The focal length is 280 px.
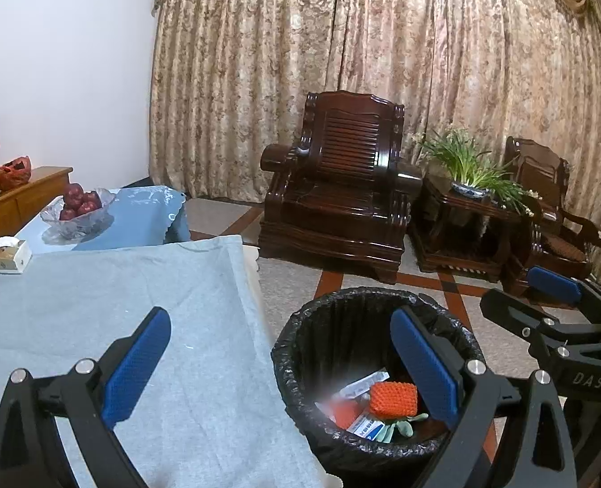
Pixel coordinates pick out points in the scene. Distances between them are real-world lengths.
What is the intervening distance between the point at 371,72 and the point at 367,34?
1.016ft

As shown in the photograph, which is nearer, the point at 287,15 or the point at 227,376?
the point at 227,376

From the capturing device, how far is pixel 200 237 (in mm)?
1714

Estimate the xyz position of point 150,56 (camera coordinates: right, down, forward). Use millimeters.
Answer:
(-1398, -1789, 1870)

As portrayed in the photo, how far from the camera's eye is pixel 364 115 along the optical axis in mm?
1720

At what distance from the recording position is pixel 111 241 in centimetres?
62.2

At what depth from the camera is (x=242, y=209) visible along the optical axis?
2.226m

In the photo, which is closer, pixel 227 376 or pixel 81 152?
pixel 227 376

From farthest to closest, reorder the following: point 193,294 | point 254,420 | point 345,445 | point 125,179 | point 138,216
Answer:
point 125,179
point 138,216
point 193,294
point 254,420
point 345,445

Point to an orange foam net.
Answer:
[392,397]

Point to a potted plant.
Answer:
(471, 170)

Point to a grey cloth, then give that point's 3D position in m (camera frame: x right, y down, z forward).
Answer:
(99, 300), at (-0.386, 0.113, 0.422)

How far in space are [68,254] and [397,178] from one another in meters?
1.306

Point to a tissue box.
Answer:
[11, 255]

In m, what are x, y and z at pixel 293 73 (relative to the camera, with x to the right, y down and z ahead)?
(-0.033, -1.290, 1.798)

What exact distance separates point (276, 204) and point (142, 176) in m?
1.697

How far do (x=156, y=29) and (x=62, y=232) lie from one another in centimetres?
246.9

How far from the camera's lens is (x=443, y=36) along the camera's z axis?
1.384 meters

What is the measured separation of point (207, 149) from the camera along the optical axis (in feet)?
7.276

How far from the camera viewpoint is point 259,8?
1.606 meters

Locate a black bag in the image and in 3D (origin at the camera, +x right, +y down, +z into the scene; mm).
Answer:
(323, 326), at (43, 146, 472)

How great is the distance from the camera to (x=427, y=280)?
1488 millimetres
